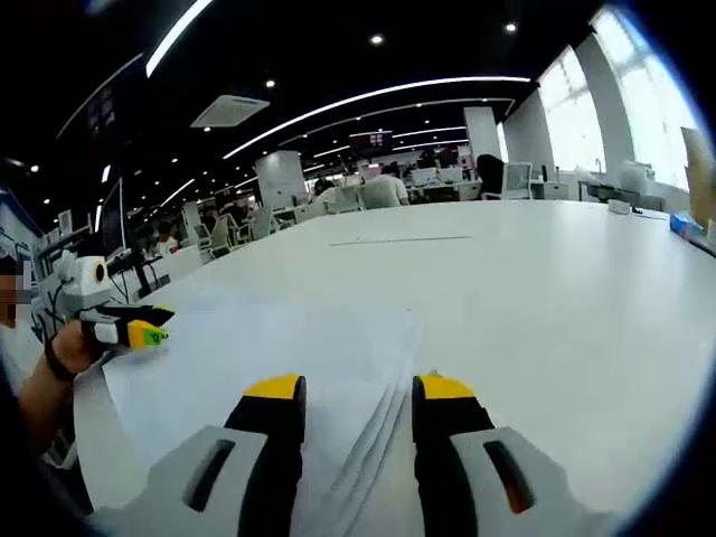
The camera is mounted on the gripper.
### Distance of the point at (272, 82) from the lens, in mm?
About 2179 millimeters.

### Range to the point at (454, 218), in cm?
Roughly 57.0 centimeters from the viewpoint.

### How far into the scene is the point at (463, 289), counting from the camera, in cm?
Its depth is about 22.6 centimeters.

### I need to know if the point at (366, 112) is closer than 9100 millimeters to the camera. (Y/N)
Y

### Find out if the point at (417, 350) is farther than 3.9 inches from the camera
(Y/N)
Y

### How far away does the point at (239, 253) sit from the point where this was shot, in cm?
The point at (239, 253) sits about 69.1 centimeters away.

